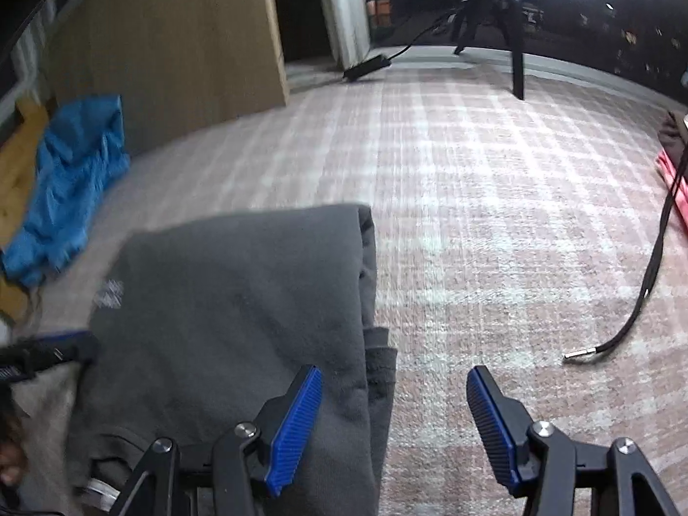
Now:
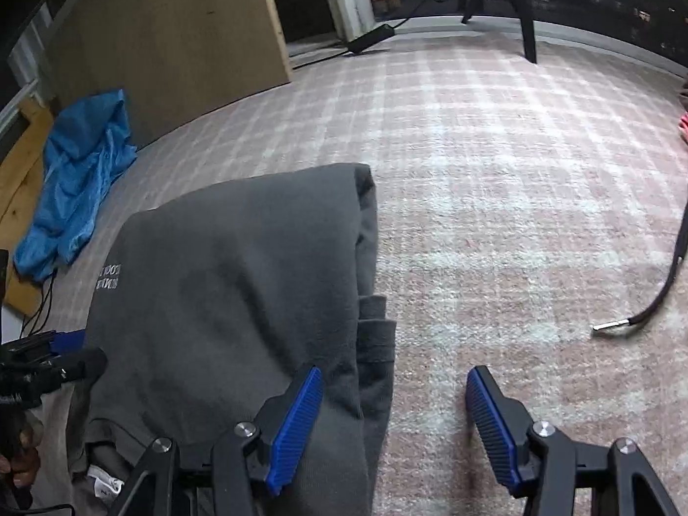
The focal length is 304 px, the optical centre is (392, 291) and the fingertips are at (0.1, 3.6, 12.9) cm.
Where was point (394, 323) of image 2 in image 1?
[396, 349]
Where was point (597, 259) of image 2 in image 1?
[570, 295]
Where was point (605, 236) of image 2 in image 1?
[578, 274]
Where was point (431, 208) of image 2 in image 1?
[424, 247]
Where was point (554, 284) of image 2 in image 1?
[531, 318]
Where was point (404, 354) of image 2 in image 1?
[400, 379]
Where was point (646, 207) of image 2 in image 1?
[617, 245]
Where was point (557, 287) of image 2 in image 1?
[533, 321]
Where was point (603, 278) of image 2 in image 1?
[575, 312]
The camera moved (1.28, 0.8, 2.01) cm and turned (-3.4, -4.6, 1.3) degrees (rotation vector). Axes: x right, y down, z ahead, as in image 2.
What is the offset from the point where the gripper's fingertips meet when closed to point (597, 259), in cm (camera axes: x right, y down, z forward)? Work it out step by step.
In image 1: (570, 295)
Lens distortion: too large to triangulate
Depth by eye ≈ 14.3 cm
Right of the camera ≈ 11.6 cm
Down from the camera ≈ -1.8 cm
Offset = (right, down, depth) − fingertips = (11.6, -1.8, 14.3) − (0.1, 3.6, 12.9) = (11.5, -5.4, 1.4) cm
Between the fingers? no
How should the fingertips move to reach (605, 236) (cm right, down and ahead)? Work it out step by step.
In image 1: (578, 274)
Lens distortion: too large to triangulate
Depth by eye ≈ 14.9 cm
Right of the camera ≈ 13.0 cm
Down from the camera ≈ -3.3 cm
Offset = (right, down, depth) − fingertips = (13.0, -3.3, 14.9) − (0.1, 3.6, 12.9) = (12.9, -6.9, 2.0) cm
Between the fingers? no
